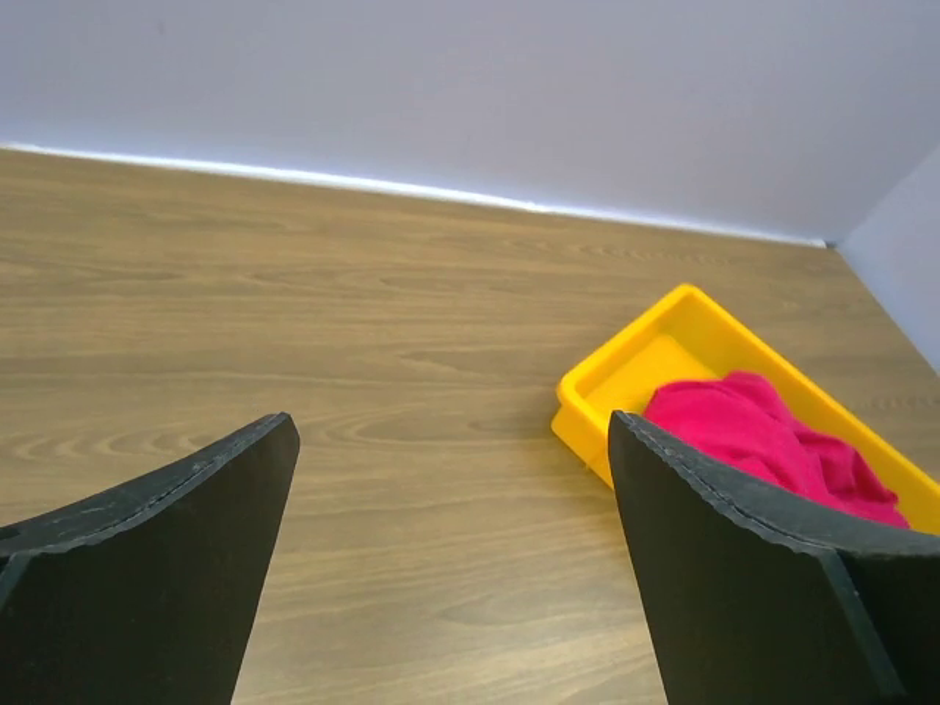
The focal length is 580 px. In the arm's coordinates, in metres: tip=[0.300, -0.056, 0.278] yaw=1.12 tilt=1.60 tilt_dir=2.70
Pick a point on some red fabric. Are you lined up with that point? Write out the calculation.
Red fabric: at (732, 417)
Where the gripper would land, going straight down: (336, 670)
Error right in the image ≈ 0.305 m
Error up in the image ≈ 0.204 m
Image right, in the arm's axes = (cos(yaw), sin(yaw)) = (cos(1.12), sin(1.12)) = (0.436, 0.900)
Image up, in the arm's axes = (-sin(yaw), cos(yaw)) = (-0.900, 0.436)
Move = error right · image right + error up · image up = 0.305 · (0.436, 0.900) + 0.204 · (-0.900, 0.436) = (-0.051, 0.363) m
Goal = tip + move = (0.300, -0.056) + (-0.051, 0.363) = (0.249, 0.307) m
Distance to move = √((-0.051)² + 0.363²) = 0.367 m
Lined up (within 0.02 m)? 0.367 ≥ 0.02, so no
